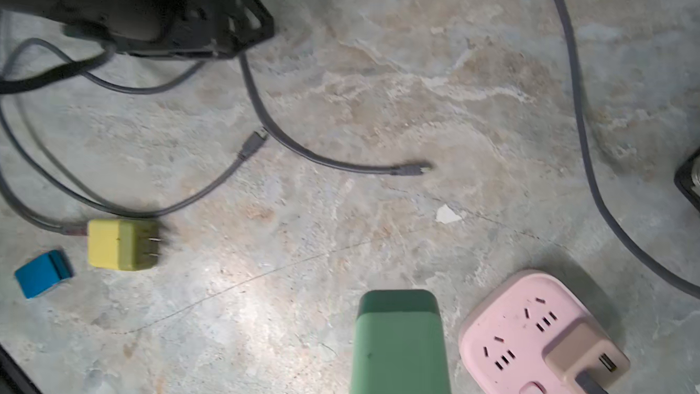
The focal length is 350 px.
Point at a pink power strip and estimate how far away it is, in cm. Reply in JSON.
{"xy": [527, 315], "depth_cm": 27.3}
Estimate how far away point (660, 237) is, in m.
0.29
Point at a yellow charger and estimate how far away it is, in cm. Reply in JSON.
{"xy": [121, 239], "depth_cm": 30.1}
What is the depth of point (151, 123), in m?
0.32
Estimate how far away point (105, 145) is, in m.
0.33
